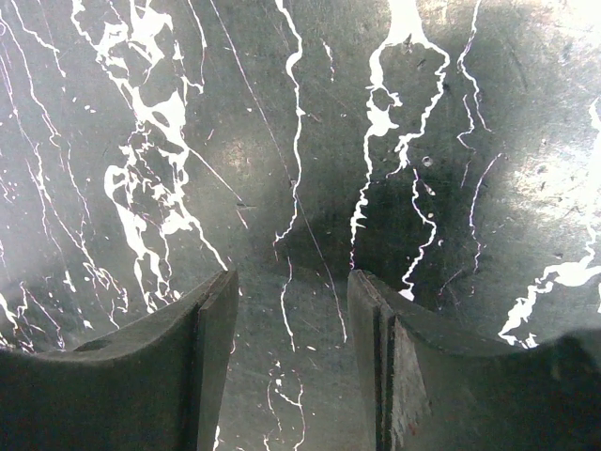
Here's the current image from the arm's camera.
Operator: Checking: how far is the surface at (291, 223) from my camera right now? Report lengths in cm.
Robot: 15.5cm
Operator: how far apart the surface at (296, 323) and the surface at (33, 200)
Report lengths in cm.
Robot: 17.5cm
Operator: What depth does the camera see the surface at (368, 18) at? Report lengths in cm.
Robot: 11.3cm
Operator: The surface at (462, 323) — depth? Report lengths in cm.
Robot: 14.4cm
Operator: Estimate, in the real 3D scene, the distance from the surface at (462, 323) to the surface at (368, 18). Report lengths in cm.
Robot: 11.4cm
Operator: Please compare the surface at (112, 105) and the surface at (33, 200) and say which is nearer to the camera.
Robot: the surface at (112, 105)
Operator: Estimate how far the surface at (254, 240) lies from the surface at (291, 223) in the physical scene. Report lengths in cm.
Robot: 2.2cm
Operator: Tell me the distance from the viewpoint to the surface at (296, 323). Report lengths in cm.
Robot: 17.7cm
